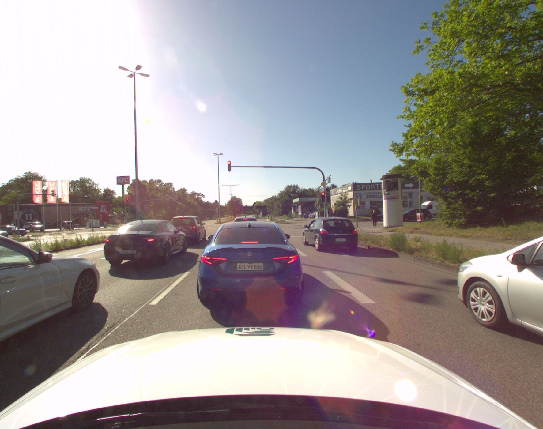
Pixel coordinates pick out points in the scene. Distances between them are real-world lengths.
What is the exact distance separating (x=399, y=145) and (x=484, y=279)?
23572 millimetres

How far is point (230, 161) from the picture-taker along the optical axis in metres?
24.2

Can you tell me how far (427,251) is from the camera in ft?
33.1

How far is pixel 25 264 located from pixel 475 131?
17.4 meters

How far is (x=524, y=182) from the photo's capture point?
1451cm

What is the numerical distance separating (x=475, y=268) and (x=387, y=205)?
19751 millimetres

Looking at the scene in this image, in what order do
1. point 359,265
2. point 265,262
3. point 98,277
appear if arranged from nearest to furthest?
point 265,262
point 98,277
point 359,265

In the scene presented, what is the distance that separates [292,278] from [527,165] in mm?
15096

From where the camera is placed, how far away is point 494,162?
14514 mm

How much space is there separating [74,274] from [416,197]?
6086 cm

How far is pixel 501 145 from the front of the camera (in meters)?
14.0

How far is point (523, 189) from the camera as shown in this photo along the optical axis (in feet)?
49.6

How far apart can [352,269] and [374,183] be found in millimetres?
51446

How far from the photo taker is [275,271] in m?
4.74

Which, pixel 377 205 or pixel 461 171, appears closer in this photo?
pixel 461 171

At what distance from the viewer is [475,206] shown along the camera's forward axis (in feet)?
52.3

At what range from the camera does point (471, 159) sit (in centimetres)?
1432

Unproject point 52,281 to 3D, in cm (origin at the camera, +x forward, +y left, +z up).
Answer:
(385, 305, -92)

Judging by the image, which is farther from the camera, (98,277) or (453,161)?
(453,161)

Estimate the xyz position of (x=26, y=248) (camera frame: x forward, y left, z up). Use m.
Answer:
(3.64, 3.23, -0.44)

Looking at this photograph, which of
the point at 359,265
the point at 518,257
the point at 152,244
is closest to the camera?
the point at 518,257

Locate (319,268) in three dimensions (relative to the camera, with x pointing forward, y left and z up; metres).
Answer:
(8.51, -1.31, -1.50)

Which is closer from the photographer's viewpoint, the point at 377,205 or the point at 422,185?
the point at 422,185
